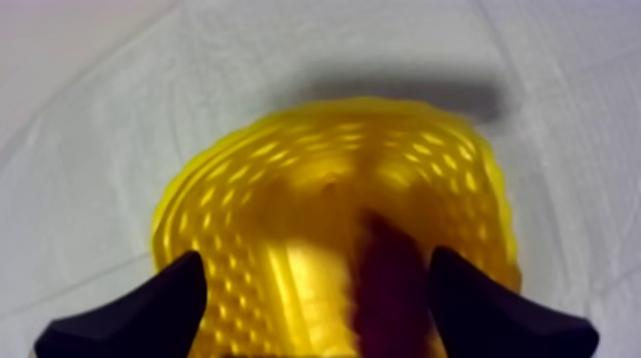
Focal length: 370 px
camera-nearest of point (x=20, y=204) and point (x=396, y=22) = point (x=396, y=22)
camera-nearest of point (x=35, y=220) and point (x=451, y=22) = point (x=451, y=22)
point (x=102, y=206) depth = 29.9 cm
point (x=171, y=38) observed depth = 28.8 cm
viewer distance to point (x=208, y=20) = 28.3 cm
